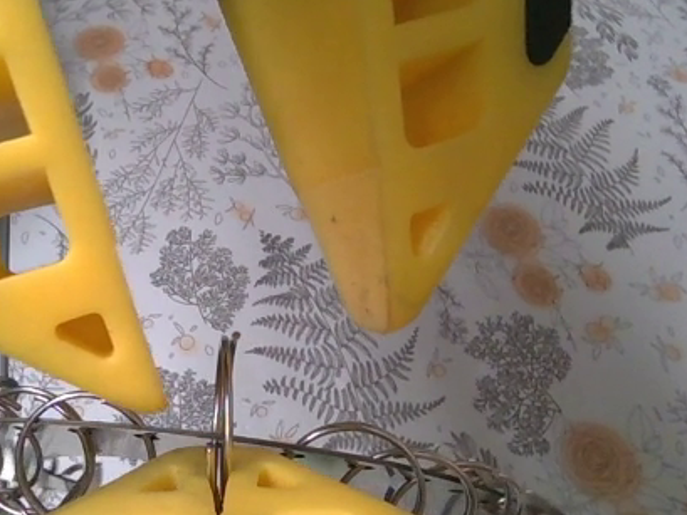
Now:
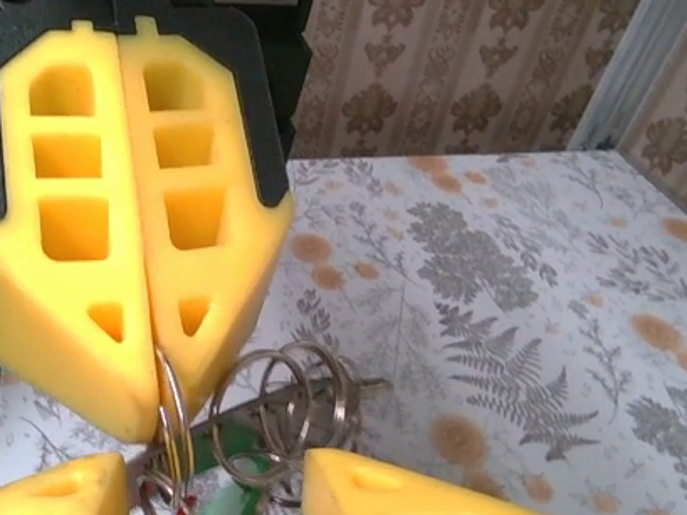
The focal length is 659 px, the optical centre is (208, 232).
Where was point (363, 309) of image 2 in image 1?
hidden
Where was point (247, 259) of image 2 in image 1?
moved
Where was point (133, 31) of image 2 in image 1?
moved
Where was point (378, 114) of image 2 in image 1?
out of view
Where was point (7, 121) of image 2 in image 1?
moved
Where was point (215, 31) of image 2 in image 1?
moved
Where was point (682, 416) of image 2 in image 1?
out of view
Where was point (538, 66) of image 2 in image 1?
out of view
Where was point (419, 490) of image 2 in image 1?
on the gripper
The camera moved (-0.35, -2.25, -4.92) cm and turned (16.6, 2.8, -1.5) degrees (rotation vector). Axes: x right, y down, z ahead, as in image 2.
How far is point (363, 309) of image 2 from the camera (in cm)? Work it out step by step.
Match in image 1: hidden, so can't triangulate
Depth by eye ≈ 55.8 cm
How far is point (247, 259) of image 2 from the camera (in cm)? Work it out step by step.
Match in image 1: it moved, so can't triangulate
Depth by eye ≈ 10.1 cm
